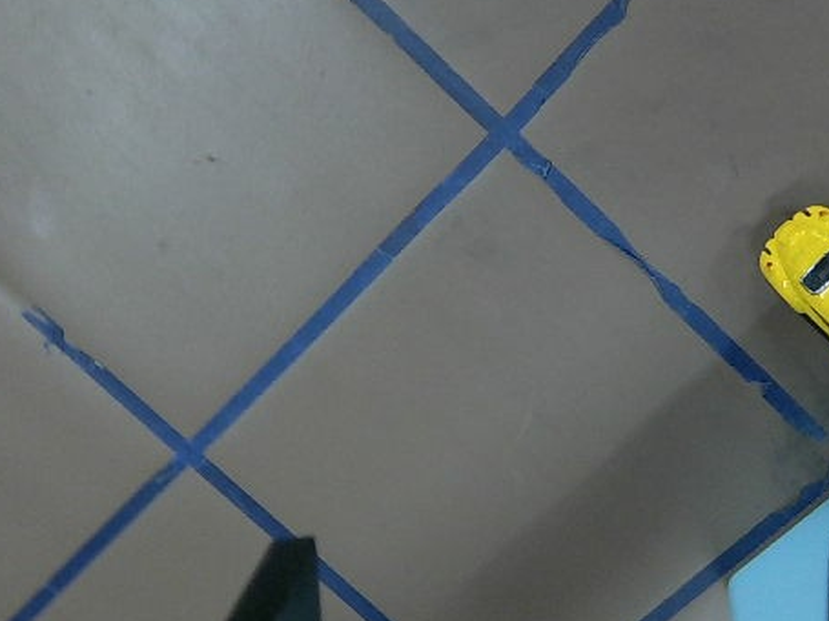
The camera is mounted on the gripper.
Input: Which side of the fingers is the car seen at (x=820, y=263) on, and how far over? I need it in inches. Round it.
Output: right: 5
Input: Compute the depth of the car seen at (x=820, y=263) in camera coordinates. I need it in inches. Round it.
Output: 15
